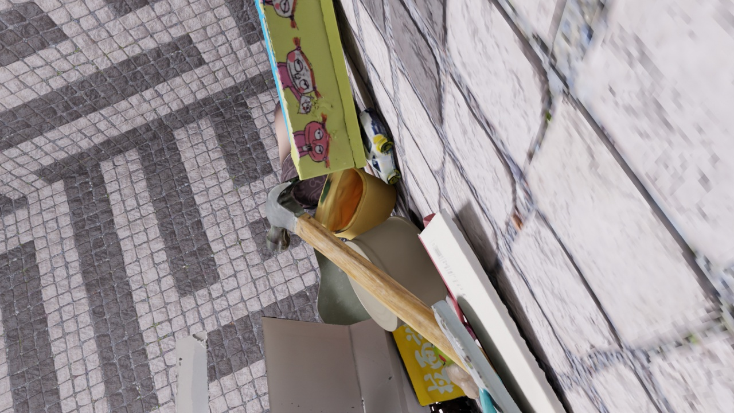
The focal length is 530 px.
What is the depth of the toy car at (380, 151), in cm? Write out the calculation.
Edge pixels: (370, 108), (388, 184)
True span parallel to the image plane ~ 8.9 cm
Span in pixels = sqrt((388 - 370)**2 + (184 - 108)**2) = 78 px
Distance from the camera = focal length * true span / span in pixels = 530 * 8.9 / 78 = 60.5 cm
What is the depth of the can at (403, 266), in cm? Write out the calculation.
Edge pixels: (349, 240), (398, 327)
True span parallel to the image plane ~ 12.6 cm
Span in pixels = sqrt((398 - 349)**2 + (327 - 240)**2) = 100 px
Distance from the camera = focal length * true span / span in pixels = 530 * 12.6 / 100 = 66.8 cm
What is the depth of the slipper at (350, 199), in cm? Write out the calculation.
Edge pixels: (324, 183), (390, 216)
True span parallel to the image plane ~ 10.3 cm
Span in pixels = sqrt((390 - 324)**2 + (216 - 183)**2) = 74 px
Distance from the camera = focal length * true span / span in pixels = 530 * 10.3 / 74 = 73.8 cm
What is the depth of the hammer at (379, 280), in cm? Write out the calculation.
Edge pixels: (270, 191), (467, 371)
True span parallel to the image plane ~ 29.2 cm
Span in pixels = sqrt((467 - 270)**2 + (371 - 191)**2) = 267 px
Distance from the camera = focal length * true span / span in pixels = 530 * 29.2 / 267 = 58.0 cm
